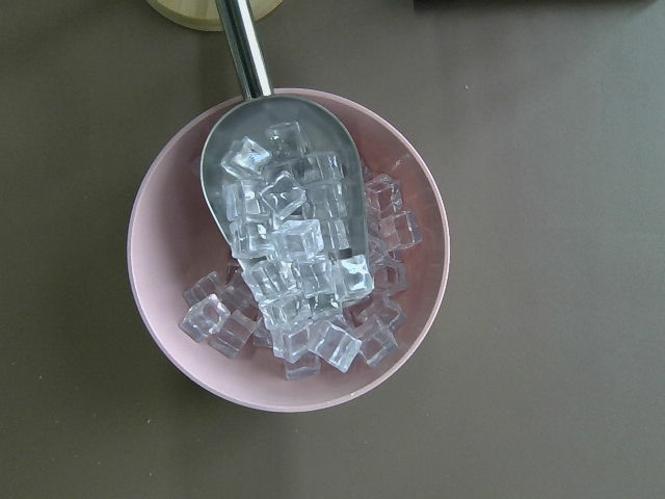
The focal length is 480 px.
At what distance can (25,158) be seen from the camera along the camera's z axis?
0.40m

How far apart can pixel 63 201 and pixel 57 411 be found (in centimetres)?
17.5

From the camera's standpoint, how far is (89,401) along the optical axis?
398 millimetres

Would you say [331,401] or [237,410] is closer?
[331,401]

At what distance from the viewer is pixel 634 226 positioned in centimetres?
38.9

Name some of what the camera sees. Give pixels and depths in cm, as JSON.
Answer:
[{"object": "pink ice bowl", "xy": [150, 261], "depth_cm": 31.9}]

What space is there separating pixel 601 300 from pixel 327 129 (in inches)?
10.49

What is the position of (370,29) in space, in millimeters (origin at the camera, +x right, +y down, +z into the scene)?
(30, -181, 398)

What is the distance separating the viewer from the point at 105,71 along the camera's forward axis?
0.40 meters

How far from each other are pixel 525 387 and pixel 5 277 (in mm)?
439

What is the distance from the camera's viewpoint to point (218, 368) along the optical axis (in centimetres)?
32.3

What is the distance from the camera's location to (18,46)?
0.41m

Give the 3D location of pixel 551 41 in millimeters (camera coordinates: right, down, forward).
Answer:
(179, -170, 394)

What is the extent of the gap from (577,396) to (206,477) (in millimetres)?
309

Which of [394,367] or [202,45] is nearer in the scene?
[394,367]

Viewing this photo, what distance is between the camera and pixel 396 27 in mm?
398

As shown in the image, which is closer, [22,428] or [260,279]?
[260,279]

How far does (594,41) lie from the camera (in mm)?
393
